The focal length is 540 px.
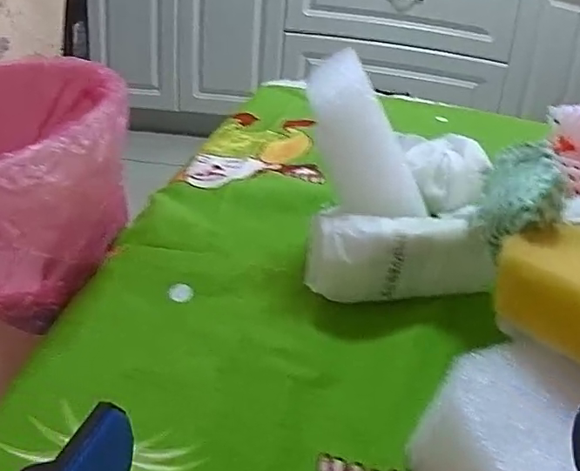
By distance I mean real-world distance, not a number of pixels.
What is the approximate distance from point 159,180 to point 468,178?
149.0cm

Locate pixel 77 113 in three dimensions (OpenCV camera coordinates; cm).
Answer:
(-14.5, -8.3, 34.0)

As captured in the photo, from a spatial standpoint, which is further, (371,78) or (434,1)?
(371,78)

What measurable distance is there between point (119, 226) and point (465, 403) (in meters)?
0.223

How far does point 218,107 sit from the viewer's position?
187.4 centimetres

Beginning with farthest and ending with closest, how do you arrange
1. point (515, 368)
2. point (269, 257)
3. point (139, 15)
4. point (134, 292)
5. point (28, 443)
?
1. point (139, 15)
2. point (269, 257)
3. point (134, 292)
4. point (28, 443)
5. point (515, 368)

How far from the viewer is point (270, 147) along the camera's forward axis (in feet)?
1.311

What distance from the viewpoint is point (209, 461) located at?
17.7 centimetres

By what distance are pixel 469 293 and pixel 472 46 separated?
1521 mm

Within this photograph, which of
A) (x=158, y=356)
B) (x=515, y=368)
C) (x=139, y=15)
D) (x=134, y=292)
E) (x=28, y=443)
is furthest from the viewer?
(x=139, y=15)

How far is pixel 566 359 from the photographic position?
144 millimetres

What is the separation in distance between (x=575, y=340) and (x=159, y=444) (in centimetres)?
14.5

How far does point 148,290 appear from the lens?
9.98 inches

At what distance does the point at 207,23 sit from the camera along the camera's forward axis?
67.61 inches

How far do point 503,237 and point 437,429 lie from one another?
0.247 ft

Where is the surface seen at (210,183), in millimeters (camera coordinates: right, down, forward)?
(-51, -33, 341)

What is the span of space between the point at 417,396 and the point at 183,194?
0.638 feet

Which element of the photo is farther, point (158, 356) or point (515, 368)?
point (158, 356)

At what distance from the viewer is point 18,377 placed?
0.675ft

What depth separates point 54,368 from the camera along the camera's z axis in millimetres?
209

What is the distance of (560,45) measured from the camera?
1468 millimetres

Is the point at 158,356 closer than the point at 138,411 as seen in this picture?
No

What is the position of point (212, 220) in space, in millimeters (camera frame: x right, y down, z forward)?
(-45, -9, 305)
